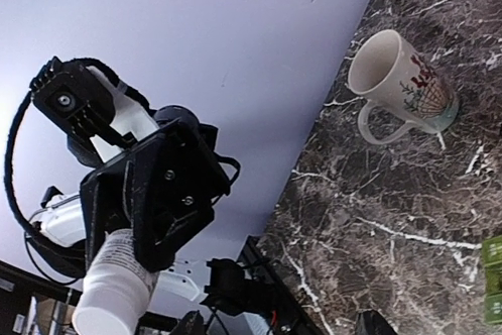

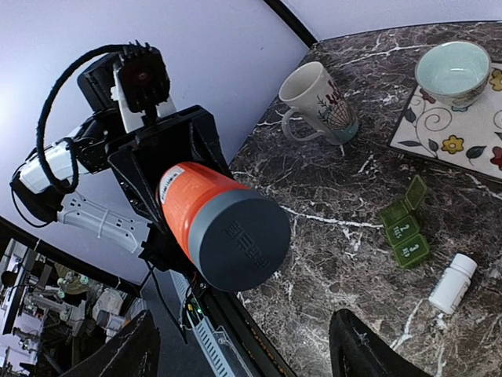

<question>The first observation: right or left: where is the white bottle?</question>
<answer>left</answer>
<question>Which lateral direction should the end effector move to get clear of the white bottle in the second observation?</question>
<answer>left</answer>
